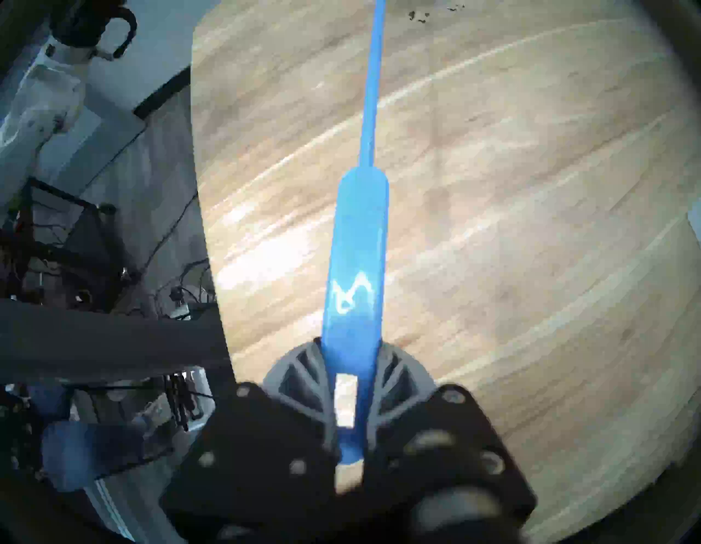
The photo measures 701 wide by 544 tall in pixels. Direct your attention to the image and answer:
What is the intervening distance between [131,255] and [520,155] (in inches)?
70.50

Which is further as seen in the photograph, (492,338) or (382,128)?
(382,128)

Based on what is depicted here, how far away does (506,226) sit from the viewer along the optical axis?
21.8 centimetres

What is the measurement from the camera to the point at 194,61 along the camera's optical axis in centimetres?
38.7

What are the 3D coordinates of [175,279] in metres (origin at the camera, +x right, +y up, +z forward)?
(-0.841, -0.065, 1.241)

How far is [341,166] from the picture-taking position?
10.60 inches

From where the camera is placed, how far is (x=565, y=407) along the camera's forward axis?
178mm

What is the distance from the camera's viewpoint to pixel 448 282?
22.1 cm

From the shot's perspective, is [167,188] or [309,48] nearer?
[309,48]

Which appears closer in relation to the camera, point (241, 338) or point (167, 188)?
point (241, 338)

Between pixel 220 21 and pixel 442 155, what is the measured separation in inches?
19.94

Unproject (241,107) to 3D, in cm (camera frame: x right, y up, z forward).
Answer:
(-13.7, 20.7, 32.5)

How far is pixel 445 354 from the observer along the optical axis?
209 millimetres

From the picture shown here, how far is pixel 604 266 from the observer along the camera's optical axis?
0.19 m

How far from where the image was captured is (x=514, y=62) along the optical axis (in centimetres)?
24.9

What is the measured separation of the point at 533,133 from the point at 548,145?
1.8 centimetres

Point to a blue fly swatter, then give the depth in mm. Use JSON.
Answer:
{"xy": [355, 274], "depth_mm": 114}

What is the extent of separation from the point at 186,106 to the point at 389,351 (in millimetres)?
2048

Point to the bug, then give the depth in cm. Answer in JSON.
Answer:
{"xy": [416, 16], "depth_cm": 29.5}
